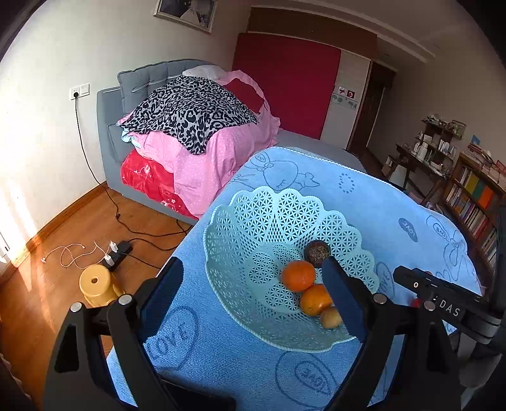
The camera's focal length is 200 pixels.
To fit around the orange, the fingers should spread 0.039 m.
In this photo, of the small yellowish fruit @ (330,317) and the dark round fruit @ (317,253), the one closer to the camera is the small yellowish fruit.
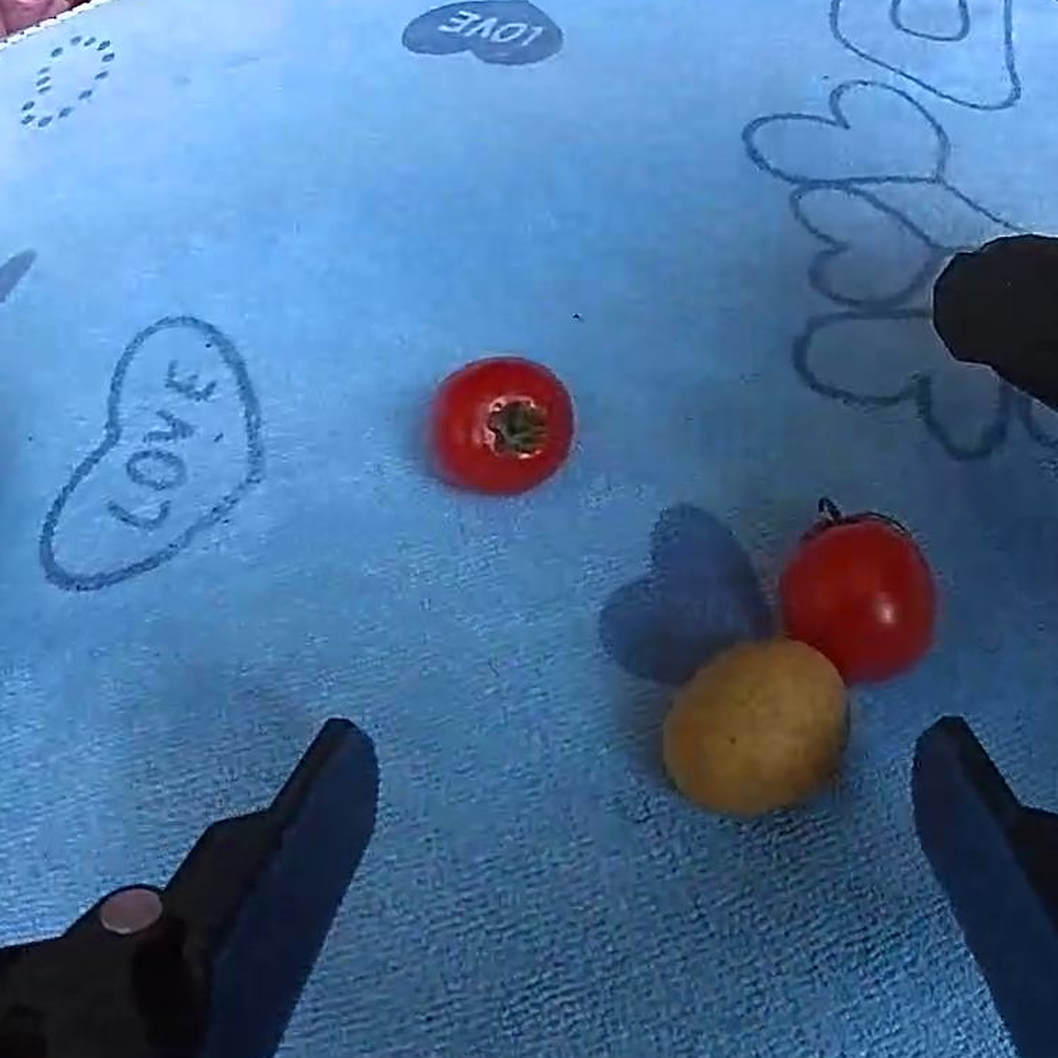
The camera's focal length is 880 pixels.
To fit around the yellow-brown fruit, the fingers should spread 0.028 m.
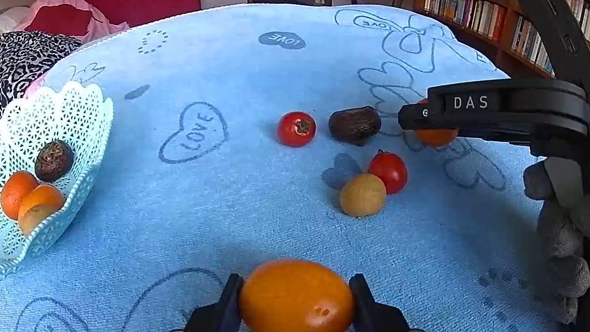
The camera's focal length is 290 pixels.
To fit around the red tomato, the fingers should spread 0.029 m.
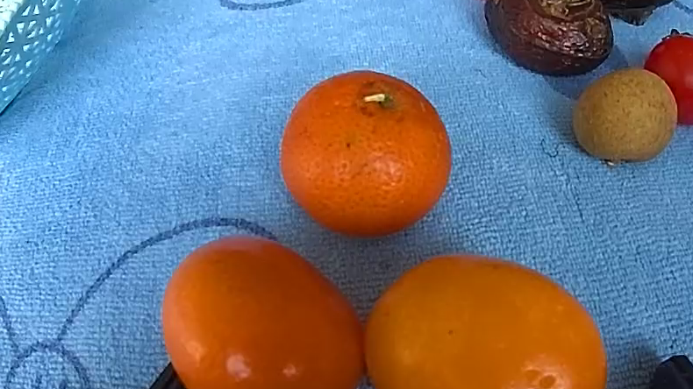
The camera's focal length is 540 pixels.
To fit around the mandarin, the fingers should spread 0.038 m.
